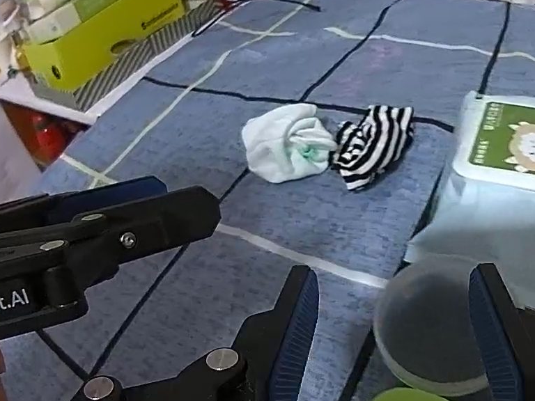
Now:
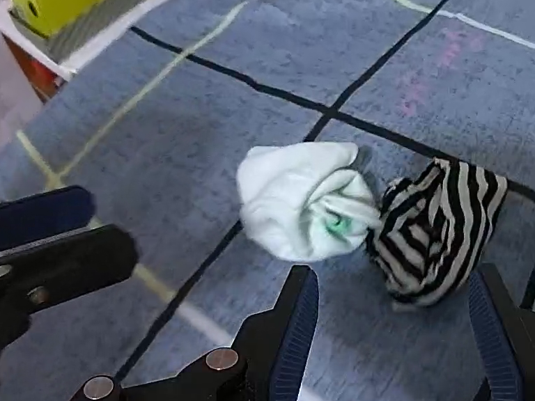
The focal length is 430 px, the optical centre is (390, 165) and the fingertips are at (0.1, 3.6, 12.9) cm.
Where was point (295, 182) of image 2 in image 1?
[279, 124]
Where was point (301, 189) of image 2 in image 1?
[283, 126]
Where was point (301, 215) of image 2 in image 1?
[284, 144]
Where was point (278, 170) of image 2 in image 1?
[268, 121]
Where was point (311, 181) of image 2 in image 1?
[289, 121]
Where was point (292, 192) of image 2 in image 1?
[278, 129]
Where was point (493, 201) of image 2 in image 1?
[404, 119]
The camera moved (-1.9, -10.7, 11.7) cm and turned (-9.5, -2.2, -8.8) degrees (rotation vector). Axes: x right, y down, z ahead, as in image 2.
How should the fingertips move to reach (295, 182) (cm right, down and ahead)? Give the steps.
Match in image 1: (279, 124)
Lens distortion: small
With the camera's turn undone = (279, 124) rotated by (9.5, 2.2, 8.8) degrees = (306, 35)
Disparity in y = 35 - 182 = -147 px
Pixels from centre = 35 - 165 = -130 px
Depth = (focal length × move down - pixels from centre × move ahead) / disparity = (430 × (-10.7) - (-130) × 11.7) / (-147) = (-4601 - (-1521)) / (-147) = -3080 / (-147) = 21.0 cm
Right of the camera = (x - centre x) × depth / focal length = (295 - 390) × 21.0 / 430 = -4.6 cm
Down from the camera = (y - centre y) × depth / focal length = (182 - 165) × 21.0 / 430 = 0.8 cm
From the fingertips = (right, down, depth) - fingertips = (-4.6, 0.8, 21.0) - (0.1, 3.6, 12.9) = (-4.7, -2.8, 8.1) cm
If I closed now, would that point be between the fingertips? no
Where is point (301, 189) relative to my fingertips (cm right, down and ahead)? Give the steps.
Match in image 1: (283, 126)
Lens distortion: small
With the camera's turn undone = (283, 126) rotated by (9.5, 2.2, 8.8) degrees = (310, 38)
Disparity in y = 38 - 189 = -151 px
Pixels from centre = 38 - 165 = -127 px
Depth = (focal length × move down - pixels from centre × move ahead) / disparity = (430 × (-10.7) - (-127) × 11.7) / (-151) = (-4601 - (-1485.9)) / (-151) = -3115.1 / (-151) = 20.6 cm
Right of the camera = (x - centre x) × depth / focal length = (301 - 390) × 20.6 / 430 = -4.3 cm
Down from the camera = (y - centre y) × depth / focal length = (189 - 165) × 20.6 / 430 = 1.1 cm
From the fingertips = (right, down, depth) - fingertips = (-4.3, 1.1, 20.6) - (0.1, 3.6, 12.9) = (-4.4, -2.5, 7.7) cm
If I closed now, would that point be between the fingertips? no
